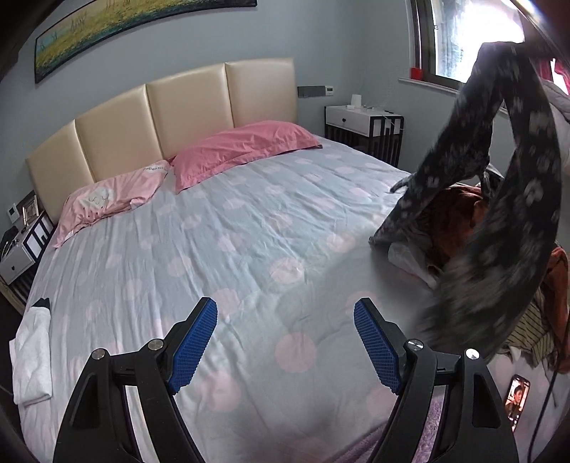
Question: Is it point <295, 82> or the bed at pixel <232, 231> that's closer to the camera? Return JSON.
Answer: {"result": "bed at pixel <232, 231>"}

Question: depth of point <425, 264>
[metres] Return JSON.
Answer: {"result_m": 0.390}

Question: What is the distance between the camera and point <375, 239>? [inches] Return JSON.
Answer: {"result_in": 19.7}

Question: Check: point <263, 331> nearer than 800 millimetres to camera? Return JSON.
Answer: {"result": true}

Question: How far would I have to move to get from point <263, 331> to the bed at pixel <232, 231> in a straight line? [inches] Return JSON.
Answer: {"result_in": 12.1}

